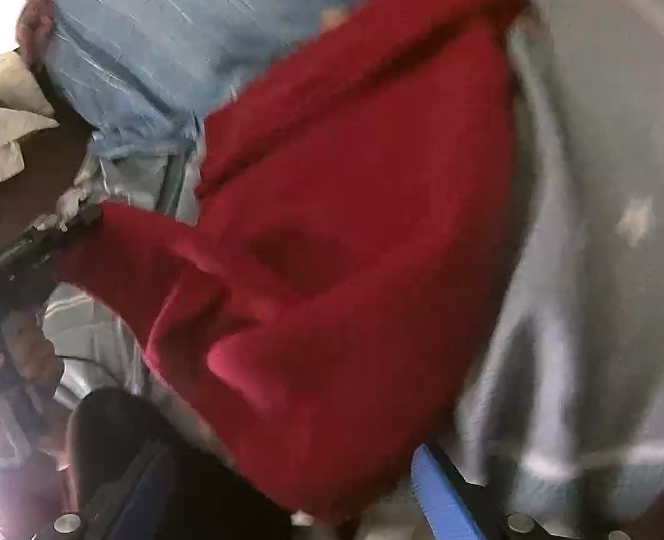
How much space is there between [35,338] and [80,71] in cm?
61.0

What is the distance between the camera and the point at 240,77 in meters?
0.521

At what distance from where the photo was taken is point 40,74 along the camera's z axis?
57.6 cm

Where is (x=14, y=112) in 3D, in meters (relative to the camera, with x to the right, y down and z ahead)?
(-0.620, -0.363, 0.537)

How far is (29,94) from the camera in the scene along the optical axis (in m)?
0.570

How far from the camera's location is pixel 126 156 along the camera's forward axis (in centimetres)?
59.3

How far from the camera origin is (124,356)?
473mm

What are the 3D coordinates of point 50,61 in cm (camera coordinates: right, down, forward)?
(-54.1, -46.4, 54.5)

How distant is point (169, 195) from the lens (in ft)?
1.850

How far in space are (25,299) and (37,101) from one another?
66.0cm

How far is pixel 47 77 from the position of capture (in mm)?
580

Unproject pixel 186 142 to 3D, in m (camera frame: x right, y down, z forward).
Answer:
(-0.238, -0.224, 0.597)

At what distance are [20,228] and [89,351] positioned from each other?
36.9cm

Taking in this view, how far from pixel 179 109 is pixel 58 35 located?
32.1cm

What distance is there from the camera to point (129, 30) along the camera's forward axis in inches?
18.97

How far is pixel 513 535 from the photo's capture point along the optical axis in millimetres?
65
